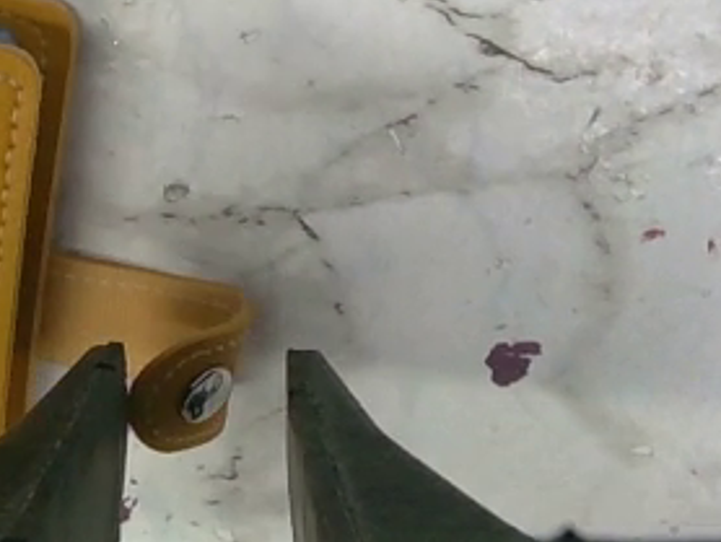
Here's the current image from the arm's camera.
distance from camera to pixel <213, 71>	14.5 cm
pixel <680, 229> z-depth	15.8 cm
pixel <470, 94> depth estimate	14.6 cm
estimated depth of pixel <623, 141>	15.0 cm
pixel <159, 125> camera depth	14.9 cm
